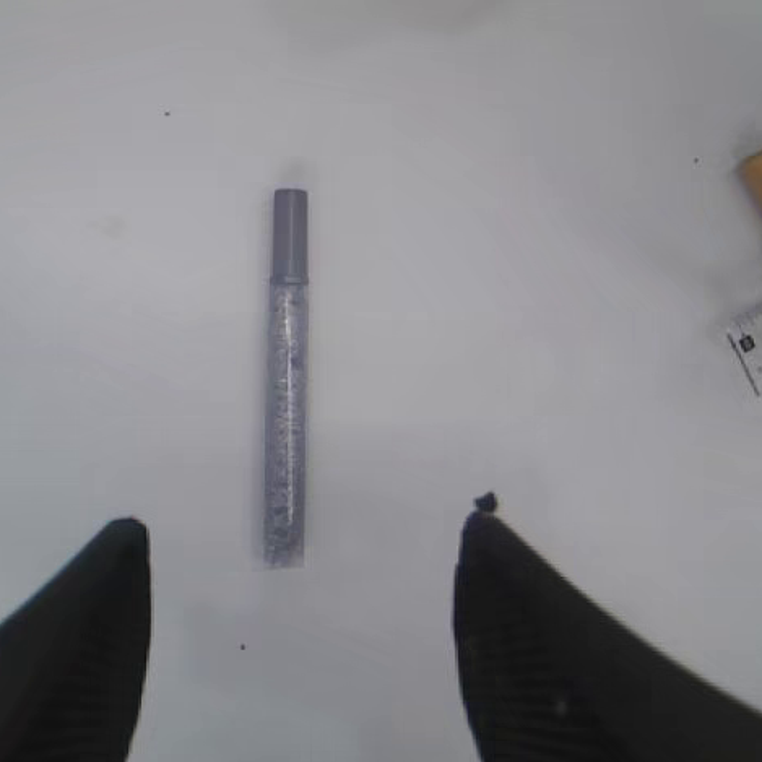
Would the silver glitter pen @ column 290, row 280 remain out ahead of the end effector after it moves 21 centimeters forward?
no
